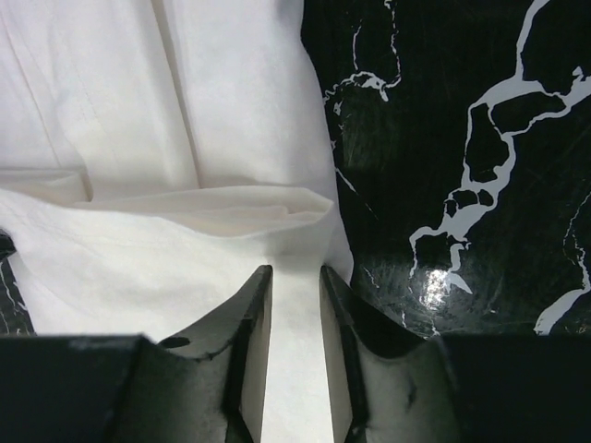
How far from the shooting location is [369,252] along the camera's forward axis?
15.4cm

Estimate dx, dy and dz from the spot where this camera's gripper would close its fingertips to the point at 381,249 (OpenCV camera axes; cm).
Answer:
(3.6, -0.9, 0.2)

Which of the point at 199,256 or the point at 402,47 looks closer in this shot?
the point at 402,47

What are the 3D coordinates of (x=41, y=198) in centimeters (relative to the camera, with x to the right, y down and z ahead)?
(-13.2, -1.4, 18.2)

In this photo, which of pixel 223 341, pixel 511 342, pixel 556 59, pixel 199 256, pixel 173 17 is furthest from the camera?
pixel 199 256

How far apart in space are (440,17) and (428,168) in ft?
0.158

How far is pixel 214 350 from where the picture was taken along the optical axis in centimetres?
6.7

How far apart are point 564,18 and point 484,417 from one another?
11.7 cm

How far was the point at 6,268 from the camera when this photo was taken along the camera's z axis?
0.289 metres

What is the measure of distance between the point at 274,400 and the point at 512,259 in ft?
0.451

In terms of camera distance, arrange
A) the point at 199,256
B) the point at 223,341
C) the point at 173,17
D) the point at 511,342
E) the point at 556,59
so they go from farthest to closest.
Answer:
the point at 199,256
the point at 173,17
the point at 556,59
the point at 223,341
the point at 511,342

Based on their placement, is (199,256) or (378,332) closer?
(378,332)

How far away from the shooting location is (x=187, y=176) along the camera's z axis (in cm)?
16.1

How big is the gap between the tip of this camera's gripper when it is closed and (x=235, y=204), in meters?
0.038

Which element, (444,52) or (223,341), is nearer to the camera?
(223,341)

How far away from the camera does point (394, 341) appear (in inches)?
2.90

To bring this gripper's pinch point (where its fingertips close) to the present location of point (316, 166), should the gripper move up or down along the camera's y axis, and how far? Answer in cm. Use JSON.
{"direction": "up", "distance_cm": 4.2}

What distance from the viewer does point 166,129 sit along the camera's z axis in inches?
6.07

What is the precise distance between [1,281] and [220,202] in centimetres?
27.1

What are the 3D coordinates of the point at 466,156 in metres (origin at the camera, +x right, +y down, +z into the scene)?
(0.058, -0.024, 0.124)

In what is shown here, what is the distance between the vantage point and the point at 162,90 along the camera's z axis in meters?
0.148

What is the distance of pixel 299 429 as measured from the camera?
0.197 m

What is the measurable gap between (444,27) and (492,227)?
7.0 centimetres

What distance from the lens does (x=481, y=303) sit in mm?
143

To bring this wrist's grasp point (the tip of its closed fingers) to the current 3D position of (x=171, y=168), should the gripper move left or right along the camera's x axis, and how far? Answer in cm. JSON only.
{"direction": "left", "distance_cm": 5.5}

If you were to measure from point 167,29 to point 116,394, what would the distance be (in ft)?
0.480

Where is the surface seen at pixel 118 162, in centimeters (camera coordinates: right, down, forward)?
(-8.7, -3.0, 17.3)
